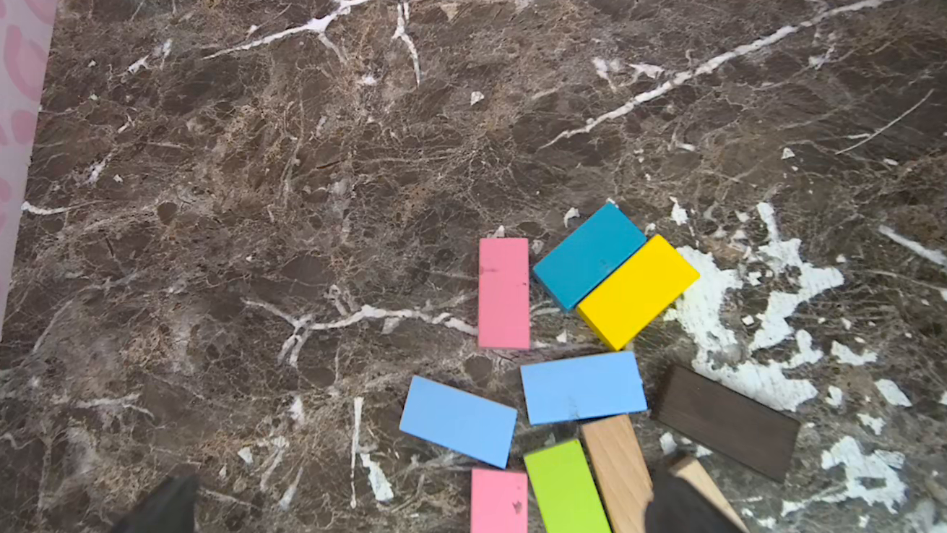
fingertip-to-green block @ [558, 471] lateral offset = 7.0 cm to the right
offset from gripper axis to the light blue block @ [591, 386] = 9.0 cm to the right, 9.8 cm down
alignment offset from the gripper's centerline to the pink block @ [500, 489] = 4.1 cm to the right, 13.8 cm down
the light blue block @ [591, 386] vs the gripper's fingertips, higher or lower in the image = higher
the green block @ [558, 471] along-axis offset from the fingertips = 10.6 cm
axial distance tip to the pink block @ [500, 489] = 10.4 cm
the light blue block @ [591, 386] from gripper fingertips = 18.7 cm
